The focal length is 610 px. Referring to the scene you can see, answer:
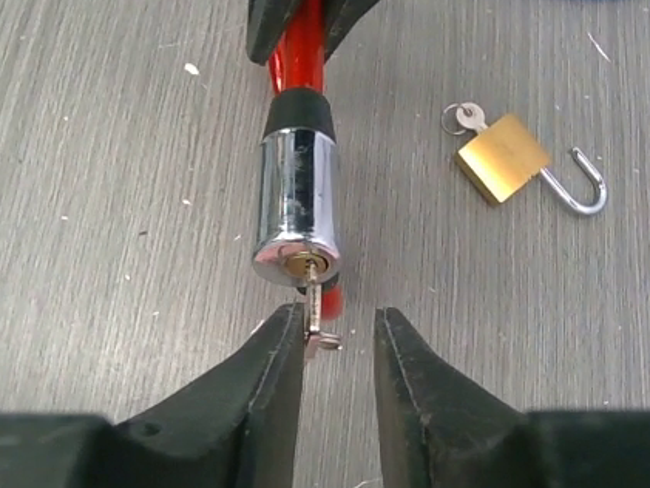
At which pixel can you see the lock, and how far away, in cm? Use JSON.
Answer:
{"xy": [294, 201], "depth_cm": 16.4}

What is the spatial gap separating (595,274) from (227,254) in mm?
218

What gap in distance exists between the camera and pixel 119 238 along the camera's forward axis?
0.315 meters

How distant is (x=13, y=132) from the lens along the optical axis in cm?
32.0

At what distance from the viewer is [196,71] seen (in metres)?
0.347

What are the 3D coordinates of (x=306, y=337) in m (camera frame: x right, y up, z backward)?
(-0.005, -0.025, -0.160)

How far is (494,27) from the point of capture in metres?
0.393

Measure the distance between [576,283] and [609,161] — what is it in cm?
8.7

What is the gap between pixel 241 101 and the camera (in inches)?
13.67

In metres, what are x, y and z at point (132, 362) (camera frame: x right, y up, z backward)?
(-0.095, -0.058, -0.301)

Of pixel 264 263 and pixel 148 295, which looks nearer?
pixel 264 263

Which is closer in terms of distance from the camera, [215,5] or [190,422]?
[190,422]

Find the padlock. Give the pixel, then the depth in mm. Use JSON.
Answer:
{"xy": [505, 158], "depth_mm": 349}

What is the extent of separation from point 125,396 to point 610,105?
1.130ft

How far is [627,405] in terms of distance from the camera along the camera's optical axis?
1.118ft

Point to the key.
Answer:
(314, 320)

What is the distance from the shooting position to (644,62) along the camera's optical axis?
409 mm

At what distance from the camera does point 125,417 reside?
0.963ft

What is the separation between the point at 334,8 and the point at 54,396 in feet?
0.719

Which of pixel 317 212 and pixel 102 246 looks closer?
pixel 317 212
